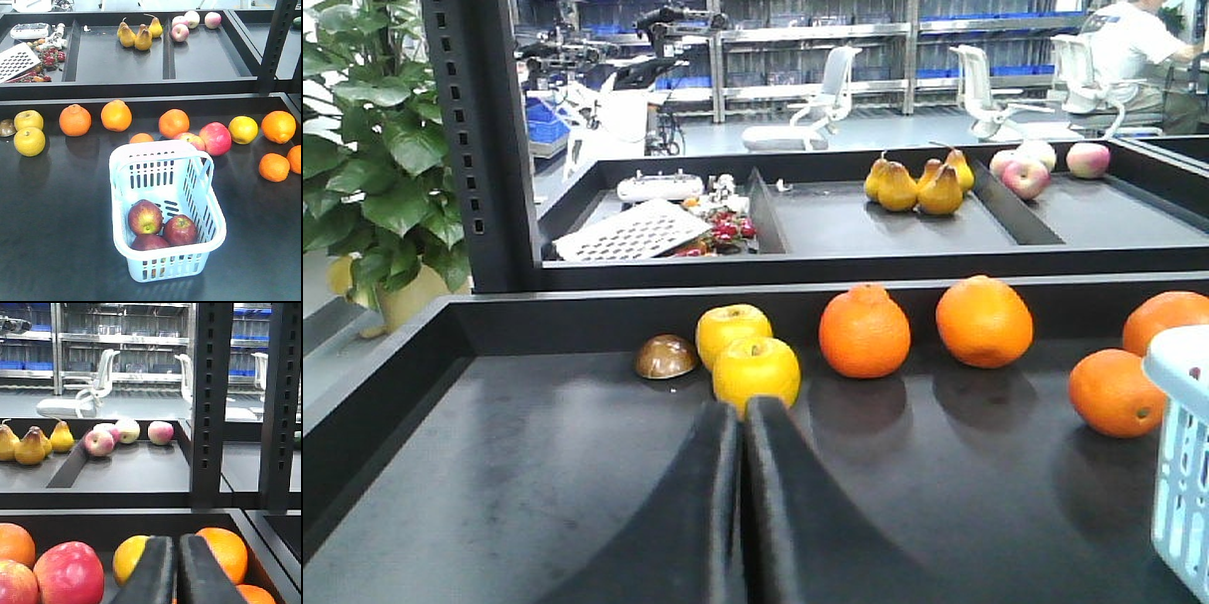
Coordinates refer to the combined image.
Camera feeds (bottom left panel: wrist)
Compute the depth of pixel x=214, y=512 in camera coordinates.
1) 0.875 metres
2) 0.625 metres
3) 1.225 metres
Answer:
1
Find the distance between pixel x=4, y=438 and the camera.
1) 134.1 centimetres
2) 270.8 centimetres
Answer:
1
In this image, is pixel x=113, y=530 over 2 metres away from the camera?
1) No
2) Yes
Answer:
1
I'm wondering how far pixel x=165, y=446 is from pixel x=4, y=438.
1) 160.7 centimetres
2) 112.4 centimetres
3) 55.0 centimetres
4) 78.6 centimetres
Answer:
3
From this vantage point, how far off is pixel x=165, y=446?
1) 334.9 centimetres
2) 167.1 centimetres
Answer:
2
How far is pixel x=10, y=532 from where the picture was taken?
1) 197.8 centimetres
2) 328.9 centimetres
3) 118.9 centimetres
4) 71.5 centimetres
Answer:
4
